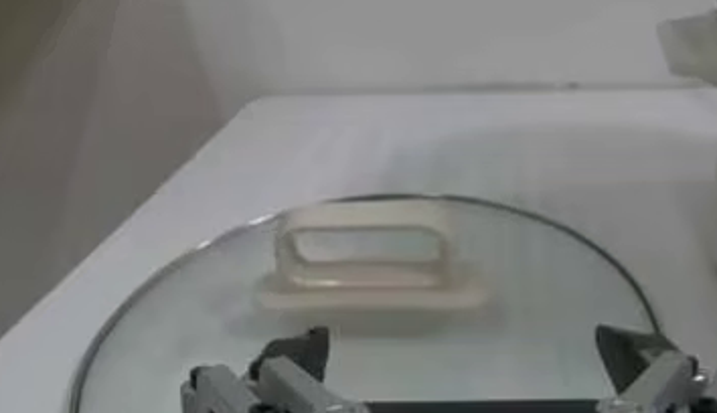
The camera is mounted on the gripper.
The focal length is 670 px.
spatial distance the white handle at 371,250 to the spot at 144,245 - 0.180 metres.
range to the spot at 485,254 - 0.388 metres.
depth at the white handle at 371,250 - 0.339 metres.
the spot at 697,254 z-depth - 0.370 metres.
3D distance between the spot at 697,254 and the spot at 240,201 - 0.309 metres.
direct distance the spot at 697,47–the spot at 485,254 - 0.164 metres.
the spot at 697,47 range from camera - 0.287 metres.
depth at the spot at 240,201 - 0.492 metres.
